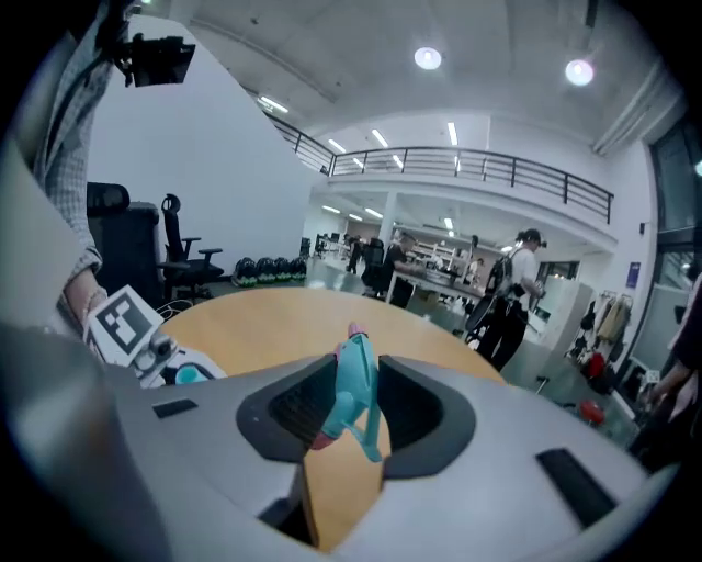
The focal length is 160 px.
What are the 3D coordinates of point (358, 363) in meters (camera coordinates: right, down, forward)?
(0.003, 0.058, 0.102)

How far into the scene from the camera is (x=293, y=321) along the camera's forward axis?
502 millimetres

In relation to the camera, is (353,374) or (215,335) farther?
(215,335)

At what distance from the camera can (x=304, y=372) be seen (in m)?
0.077

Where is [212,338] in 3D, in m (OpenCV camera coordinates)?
(-0.341, 0.150, 0.314)

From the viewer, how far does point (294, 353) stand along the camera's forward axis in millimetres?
364

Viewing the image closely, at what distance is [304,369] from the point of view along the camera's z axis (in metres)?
0.080

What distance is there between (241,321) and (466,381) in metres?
0.528

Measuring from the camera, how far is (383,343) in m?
0.495

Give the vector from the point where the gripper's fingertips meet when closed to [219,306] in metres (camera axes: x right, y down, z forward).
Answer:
(-0.427, 0.046, 0.342)

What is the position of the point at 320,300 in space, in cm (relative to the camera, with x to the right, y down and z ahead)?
(-14.5, 10.4, 71.3)

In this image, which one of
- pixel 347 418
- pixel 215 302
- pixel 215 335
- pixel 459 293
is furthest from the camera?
pixel 459 293

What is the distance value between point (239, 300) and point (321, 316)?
307mm

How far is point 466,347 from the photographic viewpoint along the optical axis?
0.543m

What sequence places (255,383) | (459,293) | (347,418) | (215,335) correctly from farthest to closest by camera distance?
(459,293)
(215,335)
(347,418)
(255,383)

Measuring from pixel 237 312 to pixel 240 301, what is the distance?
0.084 meters

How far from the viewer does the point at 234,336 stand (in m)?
0.352

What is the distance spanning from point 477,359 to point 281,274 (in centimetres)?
289.7

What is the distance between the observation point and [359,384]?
3.80 inches

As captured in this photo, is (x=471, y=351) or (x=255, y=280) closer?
(x=471, y=351)

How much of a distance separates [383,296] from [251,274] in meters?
2.044

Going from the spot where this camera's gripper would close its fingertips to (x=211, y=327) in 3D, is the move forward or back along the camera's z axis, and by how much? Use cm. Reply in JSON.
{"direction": "forward", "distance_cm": 24.0}

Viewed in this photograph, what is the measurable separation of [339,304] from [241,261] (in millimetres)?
2197

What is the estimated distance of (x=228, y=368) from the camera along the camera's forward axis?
261 millimetres

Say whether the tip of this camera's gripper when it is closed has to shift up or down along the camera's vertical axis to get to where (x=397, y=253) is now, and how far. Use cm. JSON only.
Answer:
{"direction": "up", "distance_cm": 40.0}

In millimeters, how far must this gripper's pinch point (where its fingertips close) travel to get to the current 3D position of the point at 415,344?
499

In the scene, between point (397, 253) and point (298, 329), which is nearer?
point (298, 329)
